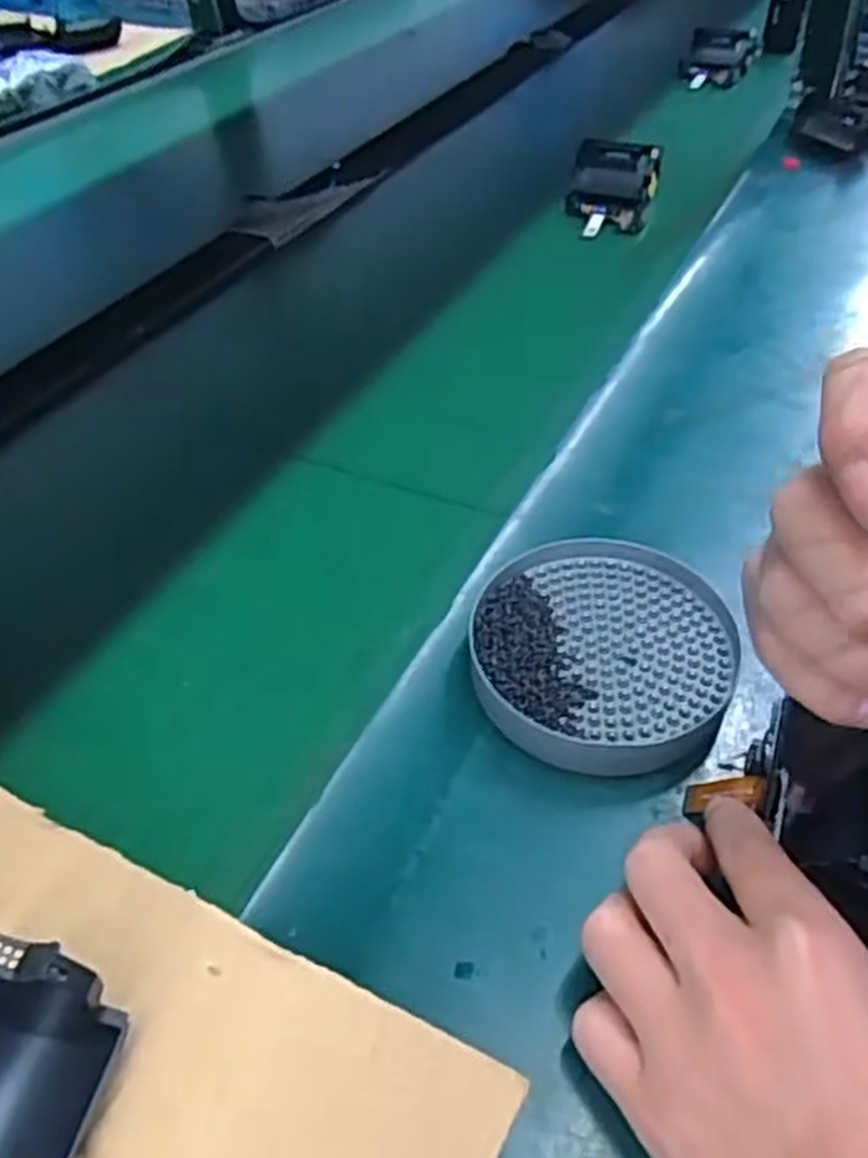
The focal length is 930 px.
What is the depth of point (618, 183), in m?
0.74
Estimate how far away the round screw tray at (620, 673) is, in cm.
40.0
